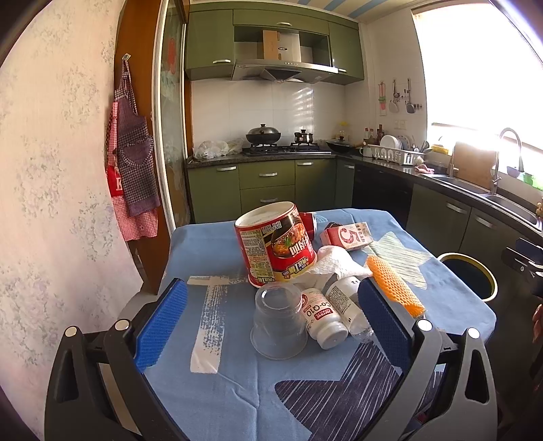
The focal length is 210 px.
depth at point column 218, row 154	1.7 m
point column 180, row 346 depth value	0.2 m
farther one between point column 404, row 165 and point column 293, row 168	Point column 293, row 168
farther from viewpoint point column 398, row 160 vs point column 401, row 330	Point column 398, row 160
